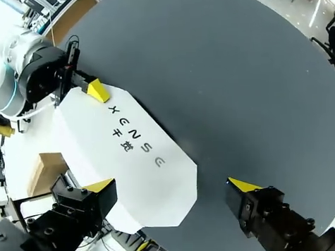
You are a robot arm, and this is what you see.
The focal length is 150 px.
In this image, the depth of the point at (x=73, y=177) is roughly 89 centimetres.
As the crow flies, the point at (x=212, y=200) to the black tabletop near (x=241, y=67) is 28 centimetres.
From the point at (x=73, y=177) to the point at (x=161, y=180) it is 105 centimetres.
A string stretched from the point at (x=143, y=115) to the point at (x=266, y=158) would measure 25 centimetres.
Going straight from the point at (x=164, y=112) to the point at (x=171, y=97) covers 3 centimetres.
